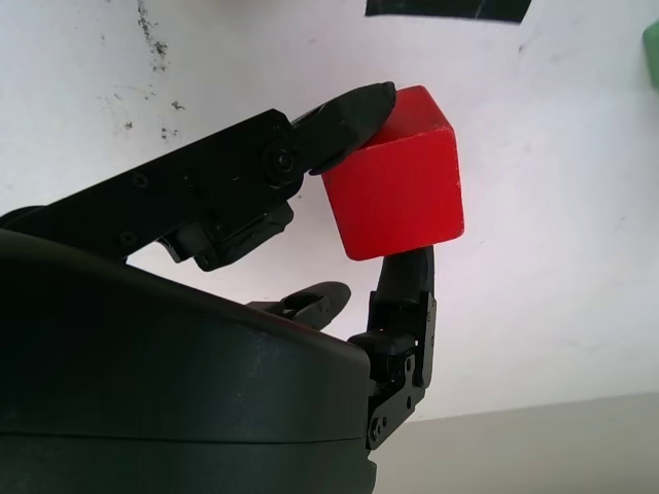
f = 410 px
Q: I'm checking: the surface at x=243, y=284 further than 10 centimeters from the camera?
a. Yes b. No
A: a
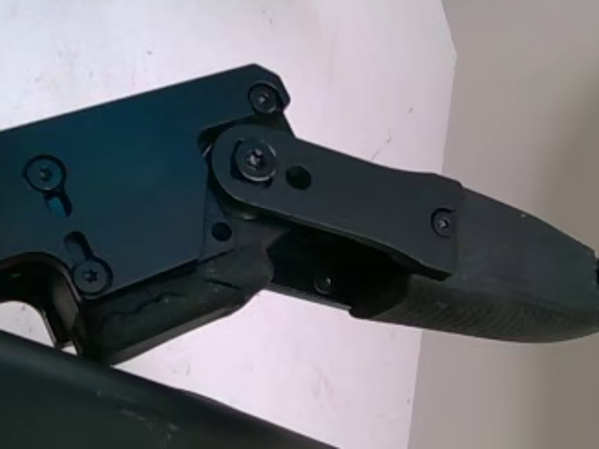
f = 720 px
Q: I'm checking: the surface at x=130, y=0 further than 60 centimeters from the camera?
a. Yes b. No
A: b
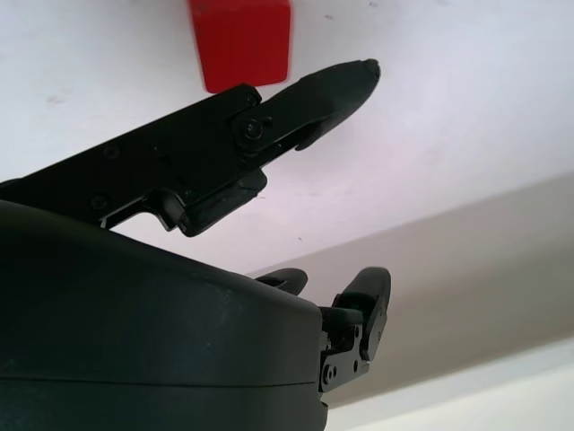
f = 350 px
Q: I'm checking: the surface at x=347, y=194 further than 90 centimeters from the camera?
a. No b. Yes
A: a
